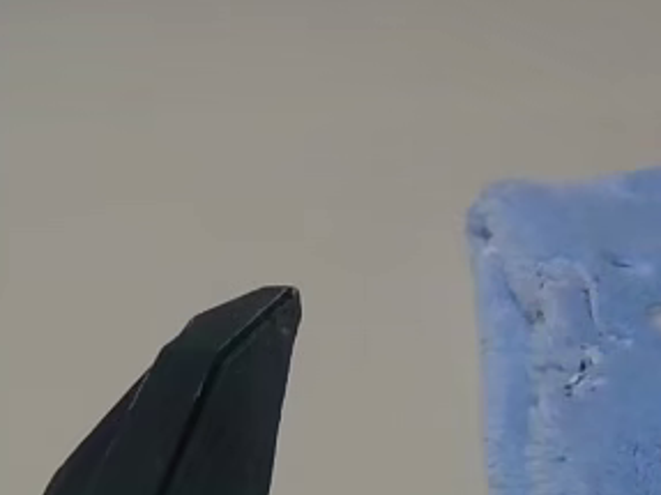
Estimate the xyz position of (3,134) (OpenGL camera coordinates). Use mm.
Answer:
(-162, 56, -473)

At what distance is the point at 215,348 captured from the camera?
0.340 ft

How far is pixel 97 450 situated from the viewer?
90 mm

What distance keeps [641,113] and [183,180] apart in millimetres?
203

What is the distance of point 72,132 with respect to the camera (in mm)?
463

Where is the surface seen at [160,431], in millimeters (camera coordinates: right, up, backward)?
(-16, -18, -91)

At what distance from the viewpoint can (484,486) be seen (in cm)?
21.2

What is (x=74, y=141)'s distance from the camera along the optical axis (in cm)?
45.3

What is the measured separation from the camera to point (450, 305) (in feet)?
0.92

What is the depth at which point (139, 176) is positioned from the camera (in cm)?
40.4

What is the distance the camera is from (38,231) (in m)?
0.37

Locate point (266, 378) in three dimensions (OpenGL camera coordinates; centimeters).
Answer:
(-0.8, -1.6, -11.3)

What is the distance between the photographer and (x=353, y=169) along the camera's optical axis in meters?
0.38
